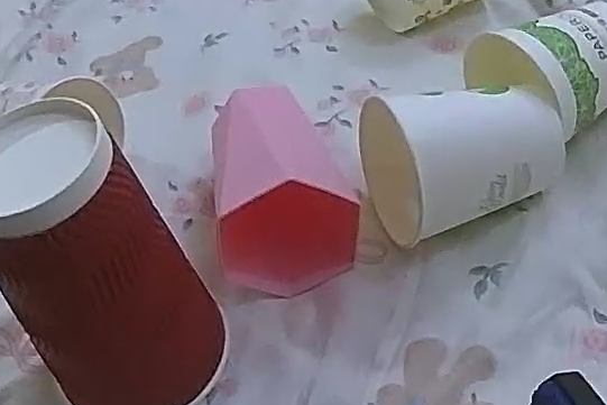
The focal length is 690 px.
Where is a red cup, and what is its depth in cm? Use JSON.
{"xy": [94, 268], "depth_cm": 23.4}
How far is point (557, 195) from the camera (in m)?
0.322
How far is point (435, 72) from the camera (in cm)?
40.9
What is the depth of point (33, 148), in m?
0.234
